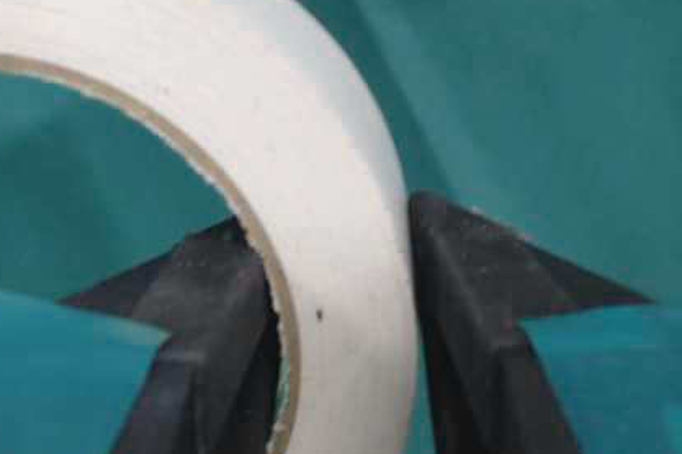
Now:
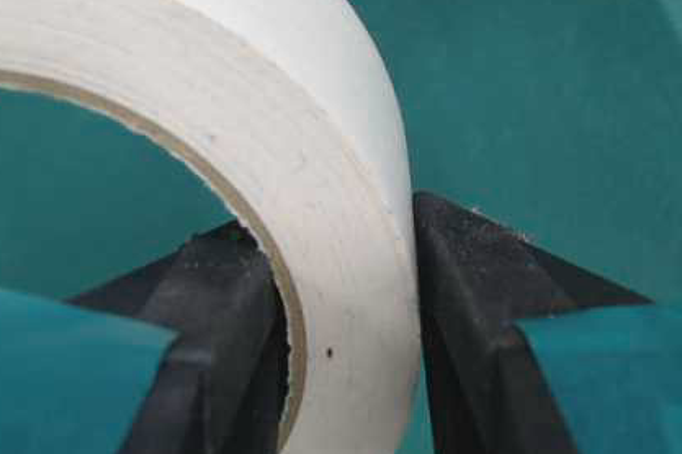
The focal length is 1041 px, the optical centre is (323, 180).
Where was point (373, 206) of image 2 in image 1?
moved
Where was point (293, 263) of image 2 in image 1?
moved
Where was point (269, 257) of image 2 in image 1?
moved
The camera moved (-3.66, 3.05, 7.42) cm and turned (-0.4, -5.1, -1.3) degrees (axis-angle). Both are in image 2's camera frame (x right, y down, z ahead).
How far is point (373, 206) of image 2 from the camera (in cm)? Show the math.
Match in image 1: it moved, so can't triangulate
Depth by eye: about 11.8 cm
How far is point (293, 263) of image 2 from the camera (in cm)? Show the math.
Match in image 1: it moved, so can't triangulate
Depth by eye: about 12.2 cm
